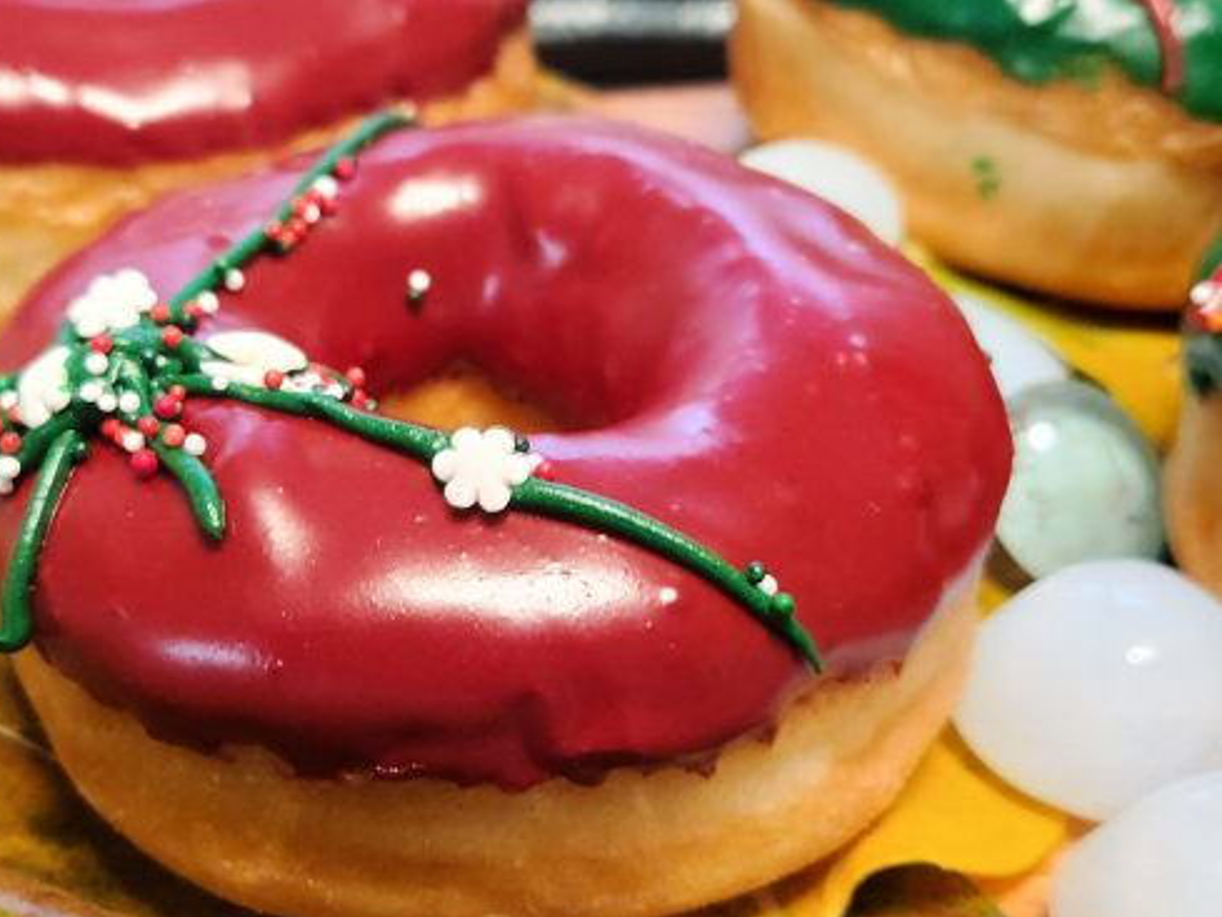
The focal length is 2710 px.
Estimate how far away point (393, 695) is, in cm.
20.5
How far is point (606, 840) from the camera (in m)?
0.212
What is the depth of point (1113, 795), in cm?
23.5
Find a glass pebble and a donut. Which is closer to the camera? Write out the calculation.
Glass pebble: pixel (1078, 480), depth ≈ 26.1 cm
Donut: pixel (483, 560), depth ≈ 20.8 cm
Depths: 20.8 < 26.1
Closer to the camera: donut
